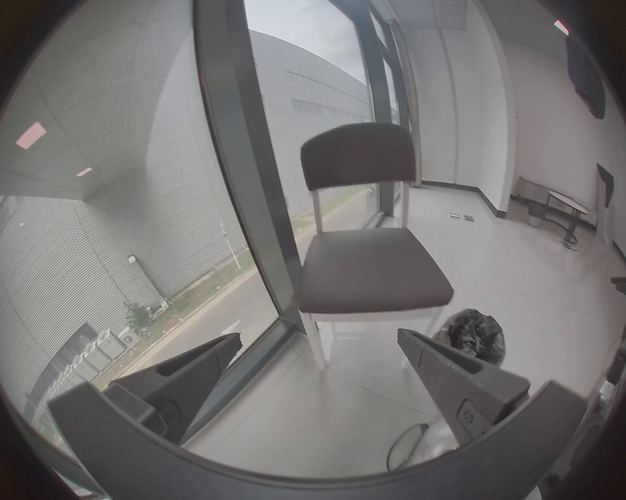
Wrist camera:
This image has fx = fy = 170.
Prompt: Taking 300 millimetres as the threshold, is the spot at pixel 210,258 beyond it from the camera?
Response: Yes

Prompt: Who's closer to the camera, the spot at pixel 280,219 or the spot at pixel 353,366?
Response: The spot at pixel 280,219

Prompt: I want to know how far the spot at pixel 184,329 is from the spot at pixel 210,258. Roughly is fine. Write numbers in words.
Response: Two hundred sixty-five millimetres

Prompt: From where the camera stands, is the spot at pixel 240,101 or the spot at pixel 184,329 closer?
Response: The spot at pixel 240,101

Prompt: How much is the distance from the spot at pixel 308,285 to the spot at pixel 280,219? Roughly is fine. Write numbers in words.
Response: One hundred ninety-three millimetres

Prompt: Find the depth of the spot at pixel 413,325. Roughly is fine. Write numbers in words.
Response: Six hundred ninety-two millimetres

